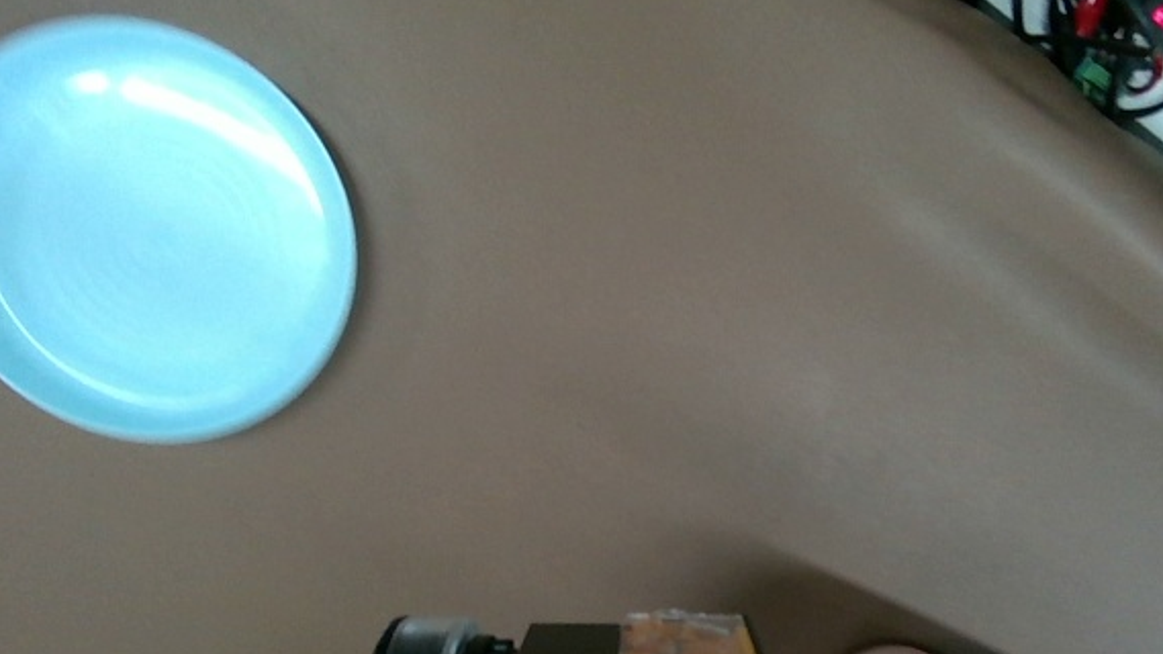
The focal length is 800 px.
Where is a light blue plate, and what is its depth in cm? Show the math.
Location: (160, 227)
Edges: (159, 25), (159, 440)
Size in pixels = 440 − 25 = 415 px
Real size ≈ 18.8 cm
Depth = focal length × real size ÷ size in pixels = 800 × 18.8 ÷ 415 = 36.2 cm
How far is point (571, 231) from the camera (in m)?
0.406
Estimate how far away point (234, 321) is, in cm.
38.3
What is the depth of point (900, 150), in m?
0.423
